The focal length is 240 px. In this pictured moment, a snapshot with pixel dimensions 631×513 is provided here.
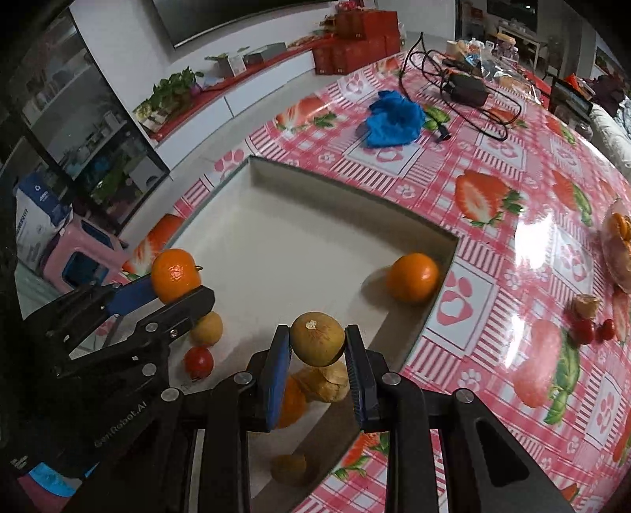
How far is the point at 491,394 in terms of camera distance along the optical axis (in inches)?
4.88

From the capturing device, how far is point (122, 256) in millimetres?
871

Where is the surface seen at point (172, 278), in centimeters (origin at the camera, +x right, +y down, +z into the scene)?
(-8.4, 0.5, 12.3)

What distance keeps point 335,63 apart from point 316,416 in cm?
220.0

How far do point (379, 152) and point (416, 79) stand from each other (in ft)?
0.906

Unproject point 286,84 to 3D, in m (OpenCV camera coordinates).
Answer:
(-0.245, -1.424, 1.459)

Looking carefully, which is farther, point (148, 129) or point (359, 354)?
point (148, 129)

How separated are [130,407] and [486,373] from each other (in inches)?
8.13

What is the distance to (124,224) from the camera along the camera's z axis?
1072 millimetres

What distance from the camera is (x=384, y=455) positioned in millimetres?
123

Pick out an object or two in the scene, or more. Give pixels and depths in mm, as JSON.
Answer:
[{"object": "husked fruit", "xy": [327, 384], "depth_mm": 127}, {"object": "pink strawberry cloth", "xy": [493, 197], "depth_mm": 192}, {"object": "green-brown kiwi-like fruit", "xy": [318, 338], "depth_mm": 102}]

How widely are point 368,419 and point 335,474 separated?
11.1cm

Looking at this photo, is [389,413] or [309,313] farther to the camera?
[309,313]

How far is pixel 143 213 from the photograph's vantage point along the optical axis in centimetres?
110.5

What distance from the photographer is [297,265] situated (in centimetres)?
19.2

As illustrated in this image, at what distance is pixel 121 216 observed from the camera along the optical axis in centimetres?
103.4

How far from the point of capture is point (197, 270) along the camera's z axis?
140 millimetres
